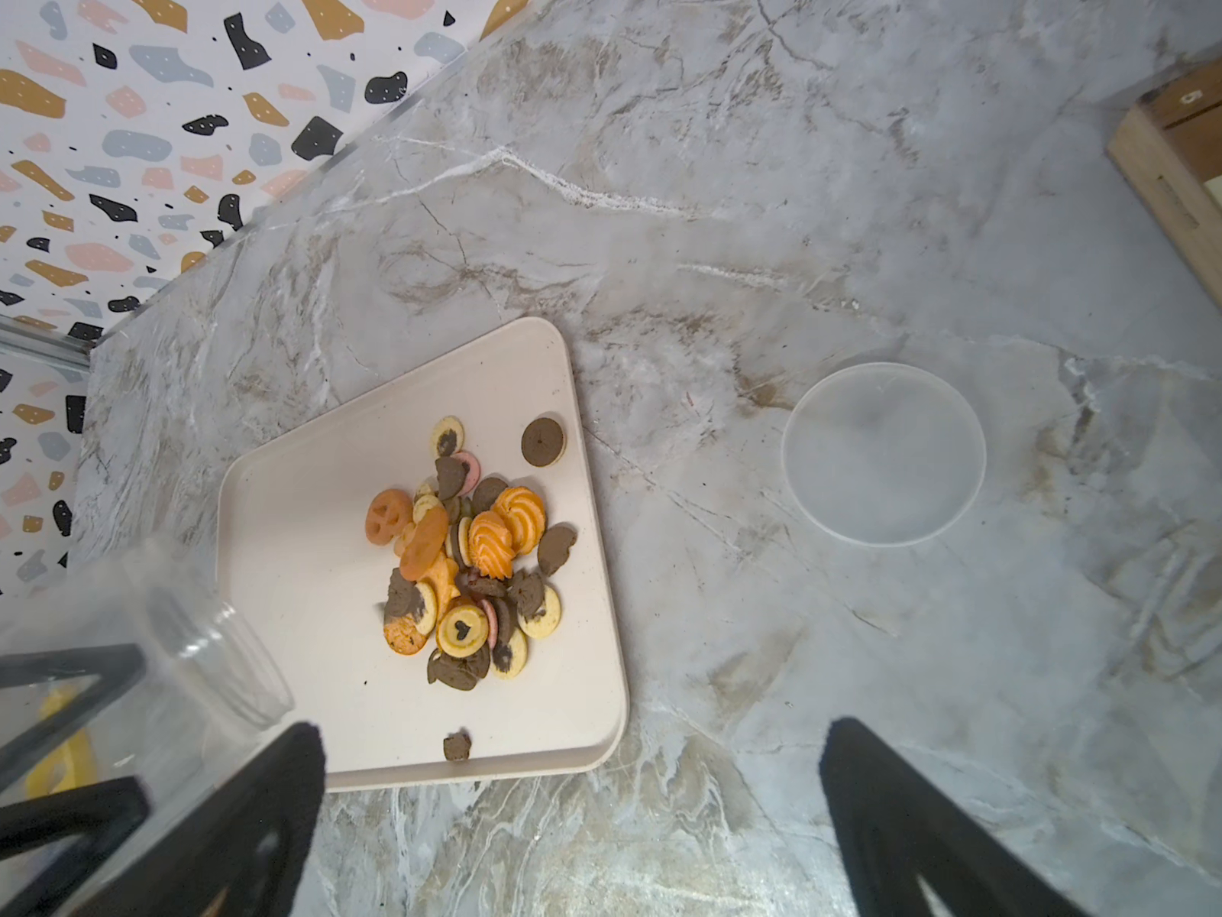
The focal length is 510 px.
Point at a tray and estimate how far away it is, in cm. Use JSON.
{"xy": [303, 575], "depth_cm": 42.9}
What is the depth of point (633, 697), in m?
0.288
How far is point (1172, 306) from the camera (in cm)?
21.6
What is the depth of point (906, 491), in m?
0.246
